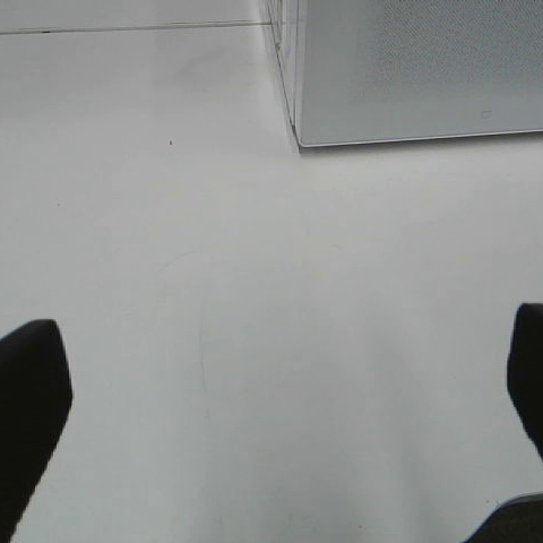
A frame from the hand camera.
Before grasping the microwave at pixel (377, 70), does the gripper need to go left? Nope
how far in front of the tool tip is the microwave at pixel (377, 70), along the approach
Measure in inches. About 15.1 inches along the axis.
